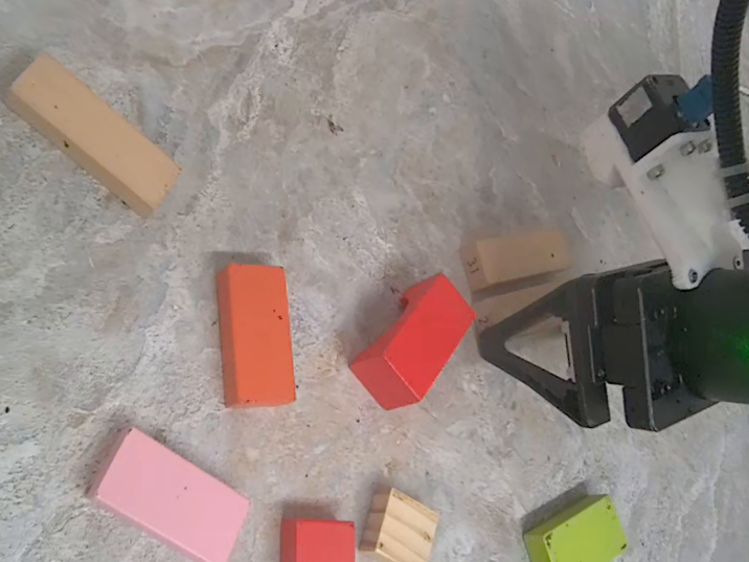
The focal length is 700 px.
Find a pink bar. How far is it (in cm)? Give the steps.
Position in the image: (153, 486)
Edges: (110, 461), (237, 537)
Apparent size = √((237 − 110)² + (537 − 461)²) = 148 px
Real size ≈ 6.0 cm
Depth = focal length × real size ÷ apparent size = 700 × 6.0 ÷ 148 = 28.4 cm
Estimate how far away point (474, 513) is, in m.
0.372
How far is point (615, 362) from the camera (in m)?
0.324
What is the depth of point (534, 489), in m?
0.395
